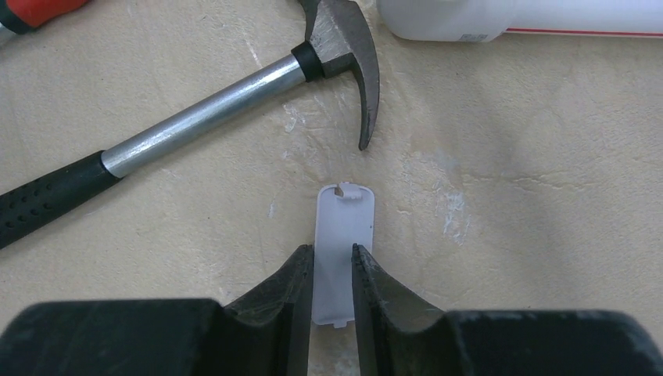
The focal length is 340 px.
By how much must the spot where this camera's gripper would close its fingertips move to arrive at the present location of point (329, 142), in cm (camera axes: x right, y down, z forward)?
(-0.2, -4.8, 0.2)

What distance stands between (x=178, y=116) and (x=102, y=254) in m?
0.07

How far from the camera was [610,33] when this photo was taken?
0.14 metres

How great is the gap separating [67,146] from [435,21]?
0.16 meters

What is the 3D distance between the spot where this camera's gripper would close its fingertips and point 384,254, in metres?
0.02

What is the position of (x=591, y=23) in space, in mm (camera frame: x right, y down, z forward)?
(101, -68, 134)

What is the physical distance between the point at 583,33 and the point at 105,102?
20.2cm

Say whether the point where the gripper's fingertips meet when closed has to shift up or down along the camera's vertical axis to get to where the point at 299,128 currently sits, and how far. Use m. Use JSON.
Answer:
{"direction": "up", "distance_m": 0.054}

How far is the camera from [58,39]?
0.14 meters

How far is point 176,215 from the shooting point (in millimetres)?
149

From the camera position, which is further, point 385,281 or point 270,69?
point 270,69

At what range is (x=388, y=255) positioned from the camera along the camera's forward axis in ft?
0.51

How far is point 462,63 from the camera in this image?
0.495 feet

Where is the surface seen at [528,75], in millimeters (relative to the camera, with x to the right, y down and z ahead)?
(87, -53, 153)

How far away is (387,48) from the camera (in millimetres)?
149

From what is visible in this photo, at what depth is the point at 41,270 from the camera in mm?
147

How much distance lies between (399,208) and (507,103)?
0.07 meters

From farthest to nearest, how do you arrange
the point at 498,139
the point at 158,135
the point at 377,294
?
the point at 498,139
the point at 158,135
the point at 377,294

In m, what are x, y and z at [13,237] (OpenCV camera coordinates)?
(-0.131, 0.018, 0.136)

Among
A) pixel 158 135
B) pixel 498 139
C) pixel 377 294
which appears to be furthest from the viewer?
pixel 498 139

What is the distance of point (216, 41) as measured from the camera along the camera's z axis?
145mm

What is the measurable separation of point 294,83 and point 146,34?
0.07 m

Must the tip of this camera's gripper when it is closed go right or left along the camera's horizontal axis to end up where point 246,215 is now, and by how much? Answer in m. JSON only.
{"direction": "left", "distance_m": 0.038}

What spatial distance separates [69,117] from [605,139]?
9.46 inches

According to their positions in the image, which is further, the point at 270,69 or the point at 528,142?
the point at 528,142

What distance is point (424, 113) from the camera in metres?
0.15
